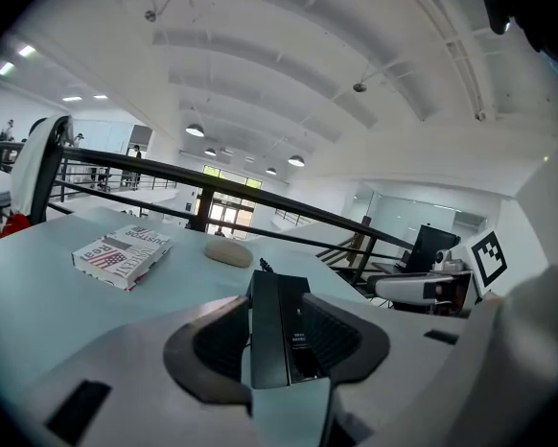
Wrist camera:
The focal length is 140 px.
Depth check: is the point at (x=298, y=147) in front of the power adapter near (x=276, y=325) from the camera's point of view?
nope

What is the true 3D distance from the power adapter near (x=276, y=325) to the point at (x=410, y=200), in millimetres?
5287

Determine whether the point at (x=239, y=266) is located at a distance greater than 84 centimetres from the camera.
nope

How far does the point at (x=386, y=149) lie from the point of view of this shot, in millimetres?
2865

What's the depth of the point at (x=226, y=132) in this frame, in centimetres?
507.5

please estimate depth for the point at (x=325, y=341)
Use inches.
2.8

